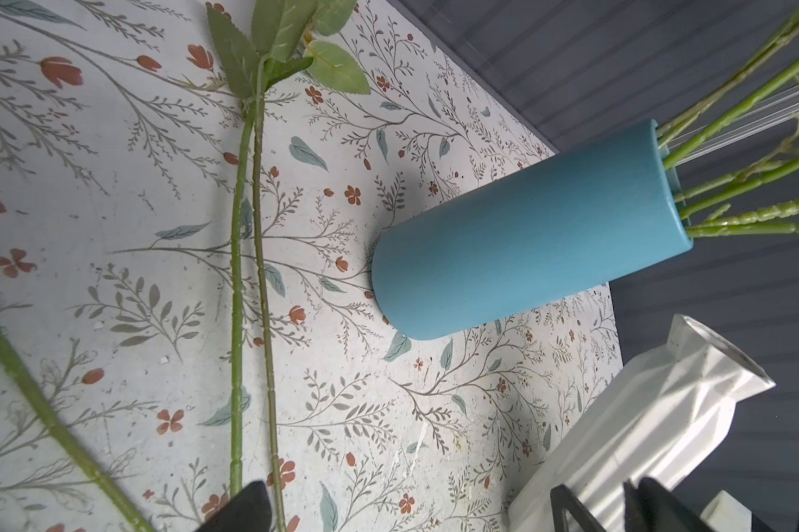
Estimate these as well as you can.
Query: If the broad leaf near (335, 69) and the white vase were swept rightward together in the camera's view, which of the white vase or the broad leaf would be at the back, liable to be bumped from behind?
Result: The broad leaf
Query: If a visual-servo error is the white vase's pixel position minus the broad leaf's, does the x part of that error point right or left?
Result: Right
Query: Cropping slivers off the image's lower edge, which object is lost sooner, the broad leaf or the white vase?
Result: The white vase
